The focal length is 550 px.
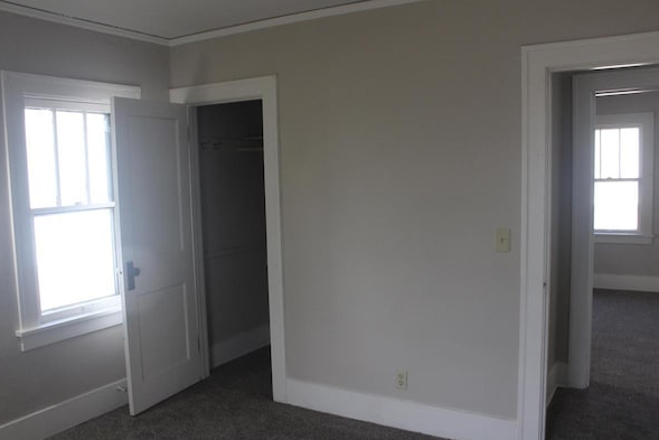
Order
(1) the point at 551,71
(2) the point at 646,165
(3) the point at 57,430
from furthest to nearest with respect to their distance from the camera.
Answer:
(2) the point at 646,165
(3) the point at 57,430
(1) the point at 551,71

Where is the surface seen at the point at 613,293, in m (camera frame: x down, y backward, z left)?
(0.88, -6.59, -3.39)

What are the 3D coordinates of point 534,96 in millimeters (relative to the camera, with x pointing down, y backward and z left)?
(-635, -2852, -1057)

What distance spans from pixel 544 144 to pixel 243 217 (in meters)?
2.71

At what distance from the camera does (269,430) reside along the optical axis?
3360mm

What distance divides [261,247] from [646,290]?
479cm

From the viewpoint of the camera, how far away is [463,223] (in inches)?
122

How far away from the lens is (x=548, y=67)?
2.81 meters

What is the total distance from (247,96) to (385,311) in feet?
5.48

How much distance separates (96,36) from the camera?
3.56 meters

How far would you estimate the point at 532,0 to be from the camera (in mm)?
2802

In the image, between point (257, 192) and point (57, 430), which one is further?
point (257, 192)

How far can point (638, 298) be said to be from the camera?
20.8 ft

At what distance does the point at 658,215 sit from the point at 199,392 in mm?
5673

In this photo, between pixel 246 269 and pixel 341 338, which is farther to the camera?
pixel 246 269

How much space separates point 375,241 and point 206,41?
6.06 ft

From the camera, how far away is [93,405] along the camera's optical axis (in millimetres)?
3587

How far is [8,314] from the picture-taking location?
3129 millimetres

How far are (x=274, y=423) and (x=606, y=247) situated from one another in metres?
5.20

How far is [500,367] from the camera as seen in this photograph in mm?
3052

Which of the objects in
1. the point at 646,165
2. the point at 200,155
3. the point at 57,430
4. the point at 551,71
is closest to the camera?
the point at 551,71

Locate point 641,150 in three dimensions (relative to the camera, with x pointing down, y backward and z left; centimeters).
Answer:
(-83, -662, -374)
